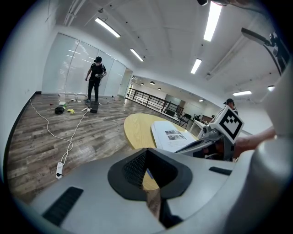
The distance from the camera to the book at column 171, row 136 is 0.29 m.
The person at column 95, row 82 sits 2.14 m from the camera.
The person at column 95, row 82 and the book at column 171, row 136 are 3.10 m apart.
Between the spot at pixel column 121, row 59 and the spot at pixel column 134, row 75, the nearer to the camera turns out to be the spot at pixel column 121, row 59.
Looking through the camera, the spot at pixel column 102, row 79 is about 3.18 m away.
